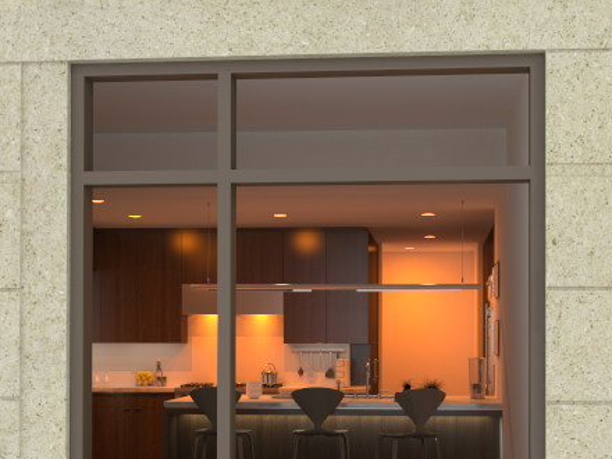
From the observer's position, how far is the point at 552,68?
5.83 metres

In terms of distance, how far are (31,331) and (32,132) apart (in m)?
0.98

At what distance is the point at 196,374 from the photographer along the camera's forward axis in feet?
43.4

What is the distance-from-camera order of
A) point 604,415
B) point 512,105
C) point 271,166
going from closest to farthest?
point 604,415 < point 512,105 < point 271,166

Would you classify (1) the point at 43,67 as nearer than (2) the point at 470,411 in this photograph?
Yes

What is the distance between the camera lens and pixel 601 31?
5822 millimetres

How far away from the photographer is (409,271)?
16603 mm

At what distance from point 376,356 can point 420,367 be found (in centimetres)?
222

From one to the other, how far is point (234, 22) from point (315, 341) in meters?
7.12

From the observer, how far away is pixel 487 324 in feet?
40.0

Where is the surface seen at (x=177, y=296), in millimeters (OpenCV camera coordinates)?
(-1353, 712, 13004)

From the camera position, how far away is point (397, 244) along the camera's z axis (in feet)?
50.0

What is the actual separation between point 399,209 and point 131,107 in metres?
3.38

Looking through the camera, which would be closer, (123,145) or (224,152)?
(224,152)

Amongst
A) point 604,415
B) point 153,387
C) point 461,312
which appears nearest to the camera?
point 604,415

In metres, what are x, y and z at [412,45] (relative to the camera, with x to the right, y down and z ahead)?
(0.51, -0.87, 5.92)

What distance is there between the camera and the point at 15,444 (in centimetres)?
601

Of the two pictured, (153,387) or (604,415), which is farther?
(153,387)

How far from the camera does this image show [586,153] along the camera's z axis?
5.78 metres

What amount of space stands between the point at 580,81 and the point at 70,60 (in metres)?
2.47

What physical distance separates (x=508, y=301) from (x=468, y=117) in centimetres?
135

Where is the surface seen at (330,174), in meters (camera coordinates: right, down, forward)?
(0.12, -0.26, 6.00)

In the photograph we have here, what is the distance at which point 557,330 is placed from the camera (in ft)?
18.8
